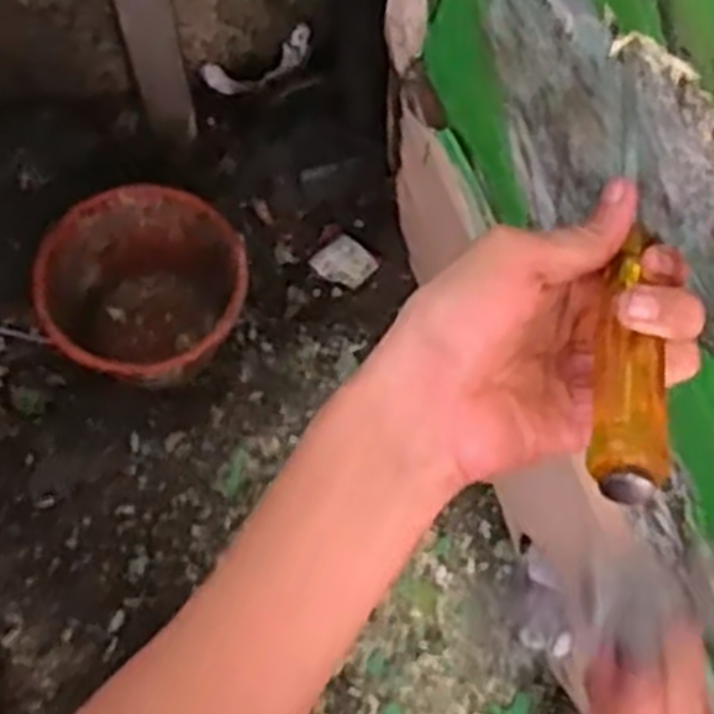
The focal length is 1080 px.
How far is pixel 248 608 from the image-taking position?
38.4 cm

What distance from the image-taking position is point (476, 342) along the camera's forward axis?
0.37 metres

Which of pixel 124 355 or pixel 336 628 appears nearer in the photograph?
pixel 336 628

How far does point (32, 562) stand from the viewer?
1442 millimetres

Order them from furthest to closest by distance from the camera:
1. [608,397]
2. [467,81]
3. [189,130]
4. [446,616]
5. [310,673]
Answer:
[189,130], [446,616], [467,81], [310,673], [608,397]

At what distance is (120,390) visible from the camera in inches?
60.07

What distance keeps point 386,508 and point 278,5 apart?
1383 mm

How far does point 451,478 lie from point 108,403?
122.2cm

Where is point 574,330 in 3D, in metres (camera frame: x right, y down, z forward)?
(0.080, -0.010, 0.398)

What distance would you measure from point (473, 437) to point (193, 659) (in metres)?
0.13

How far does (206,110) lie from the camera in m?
1.72

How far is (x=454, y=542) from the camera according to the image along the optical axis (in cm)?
148.8

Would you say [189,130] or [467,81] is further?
[189,130]

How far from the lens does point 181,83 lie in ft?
5.16

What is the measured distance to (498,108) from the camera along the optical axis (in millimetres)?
669

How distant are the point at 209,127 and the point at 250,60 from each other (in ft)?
0.42

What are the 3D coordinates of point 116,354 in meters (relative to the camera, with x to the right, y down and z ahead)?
(-0.352, -0.005, 1.579)

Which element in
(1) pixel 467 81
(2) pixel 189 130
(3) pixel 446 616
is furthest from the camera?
(2) pixel 189 130

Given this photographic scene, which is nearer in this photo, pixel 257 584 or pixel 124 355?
pixel 257 584

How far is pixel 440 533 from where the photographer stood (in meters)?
1.50

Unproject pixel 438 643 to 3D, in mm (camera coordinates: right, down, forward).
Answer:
(108, 378, 1440)

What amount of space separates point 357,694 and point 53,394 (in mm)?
605

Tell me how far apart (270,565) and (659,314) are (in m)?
0.16
